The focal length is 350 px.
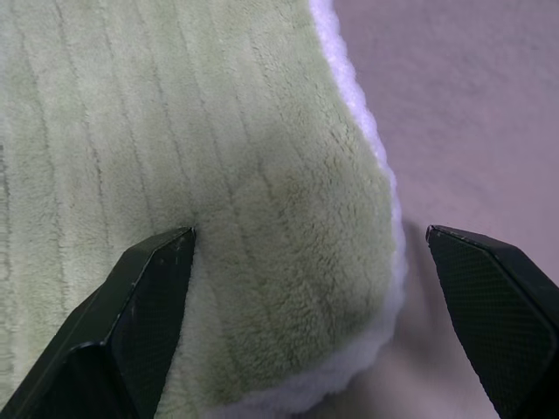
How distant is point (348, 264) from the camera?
3.58 inches

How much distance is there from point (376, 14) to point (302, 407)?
14.8cm

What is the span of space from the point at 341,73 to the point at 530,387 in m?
0.099

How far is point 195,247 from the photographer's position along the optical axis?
9.5cm

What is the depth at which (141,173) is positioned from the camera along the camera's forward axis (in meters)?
0.098

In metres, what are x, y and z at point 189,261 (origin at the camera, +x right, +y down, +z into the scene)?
(-0.023, 0.013, 0.089)

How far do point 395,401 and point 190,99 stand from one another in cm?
10.3

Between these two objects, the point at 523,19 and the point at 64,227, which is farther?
the point at 523,19

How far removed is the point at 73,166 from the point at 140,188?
2.1cm

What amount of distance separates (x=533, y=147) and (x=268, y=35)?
0.111 m

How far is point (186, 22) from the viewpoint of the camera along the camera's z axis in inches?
4.54

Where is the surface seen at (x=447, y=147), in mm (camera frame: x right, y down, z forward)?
(62, -23, 127)

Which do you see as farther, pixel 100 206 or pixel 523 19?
pixel 523 19

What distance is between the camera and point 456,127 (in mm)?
132

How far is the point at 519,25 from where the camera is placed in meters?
0.154

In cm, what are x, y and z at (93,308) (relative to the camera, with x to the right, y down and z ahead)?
(-3.3, 1.7, 6.0)

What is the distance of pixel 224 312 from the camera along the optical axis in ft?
0.293

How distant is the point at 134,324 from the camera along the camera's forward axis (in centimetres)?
6.3

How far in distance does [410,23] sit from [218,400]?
15.9cm

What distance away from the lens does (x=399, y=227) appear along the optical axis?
0.330 feet
